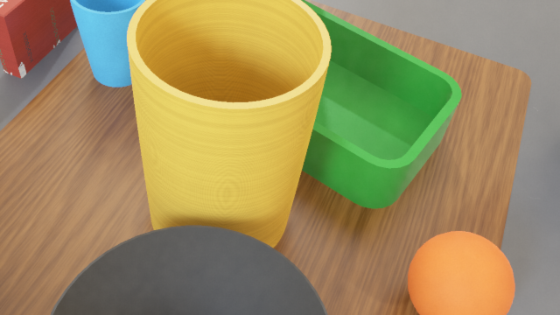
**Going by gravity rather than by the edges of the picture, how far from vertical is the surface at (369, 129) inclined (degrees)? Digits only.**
90

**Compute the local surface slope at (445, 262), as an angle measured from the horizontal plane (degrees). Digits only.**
36

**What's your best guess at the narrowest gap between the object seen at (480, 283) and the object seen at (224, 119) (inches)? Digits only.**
2.6

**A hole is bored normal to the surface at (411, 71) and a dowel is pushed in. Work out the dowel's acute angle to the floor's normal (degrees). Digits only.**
90

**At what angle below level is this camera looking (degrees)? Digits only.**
49

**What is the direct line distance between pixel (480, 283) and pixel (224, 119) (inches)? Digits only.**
5.5

